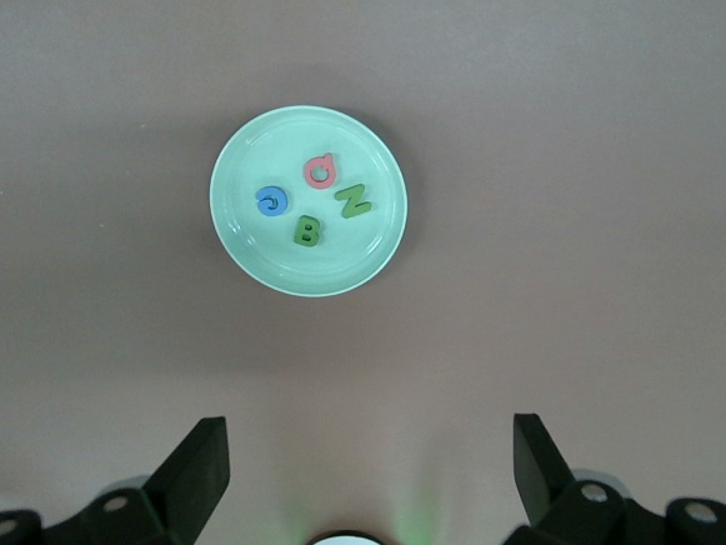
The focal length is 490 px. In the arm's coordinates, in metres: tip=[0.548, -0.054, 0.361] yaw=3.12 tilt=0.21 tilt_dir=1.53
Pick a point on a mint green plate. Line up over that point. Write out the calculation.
Mint green plate: pixel (315, 241)
Where the gripper would land: (390, 194)
Gap right in the image: about -0.080 m
Gap up in the image: about -0.050 m
Image right, in the arm's axes = (cos(yaw), sin(yaw)) = (cos(3.12), sin(3.12)) = (-1.000, 0.022)
Image up, in the arm's axes = (-sin(yaw), cos(yaw)) = (-0.022, -1.000)
Move = gap right * image right + gap up * image up = -0.080 * (-1.000, 0.022) + (-0.050) * (-0.022, -1.000) = (0.081, 0.048) m
Goal = tip + move = (0.548, -0.054) + (0.081, 0.048) = (0.629, -0.006) m
Length of the move = sqrt(0.081^2 + 0.048^2) = 0.094 m
Lined up already (within 0.02 m)? 0.094 >= 0.02, so no
